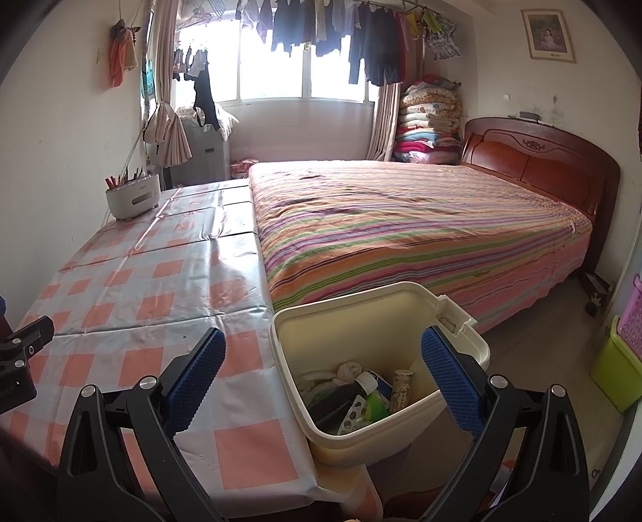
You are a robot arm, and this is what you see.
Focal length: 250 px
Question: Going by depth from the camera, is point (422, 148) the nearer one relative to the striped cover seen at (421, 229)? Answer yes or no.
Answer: no

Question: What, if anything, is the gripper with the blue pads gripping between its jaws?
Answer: The jaws are open, and nothing is clamped between the blue pads.

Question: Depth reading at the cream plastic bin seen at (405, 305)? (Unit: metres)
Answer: 0.34

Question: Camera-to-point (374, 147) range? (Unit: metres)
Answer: 2.74

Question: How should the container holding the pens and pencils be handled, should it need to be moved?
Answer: Keep it upright to avoid spilling.

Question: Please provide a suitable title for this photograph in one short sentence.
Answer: Robotic grippers operate in a sunlit bedroom.

